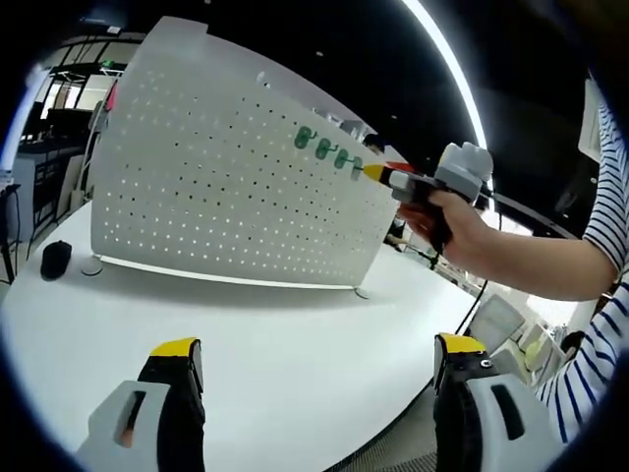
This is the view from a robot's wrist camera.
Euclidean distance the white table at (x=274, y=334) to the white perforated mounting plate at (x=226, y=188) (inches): 10
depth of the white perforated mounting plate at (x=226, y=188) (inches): 13
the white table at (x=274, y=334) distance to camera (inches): 12
